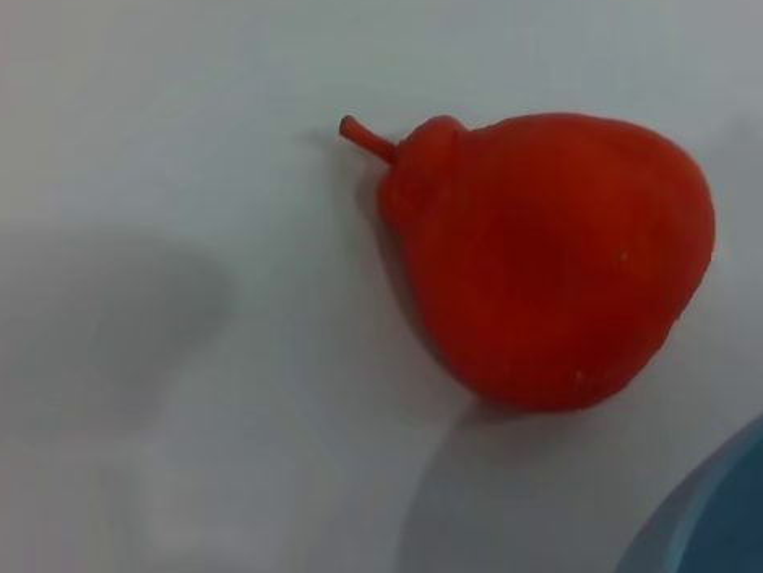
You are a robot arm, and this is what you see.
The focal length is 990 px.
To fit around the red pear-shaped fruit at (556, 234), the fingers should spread 77 millimeters.
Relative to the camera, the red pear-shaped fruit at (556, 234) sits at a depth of 237 millimeters.
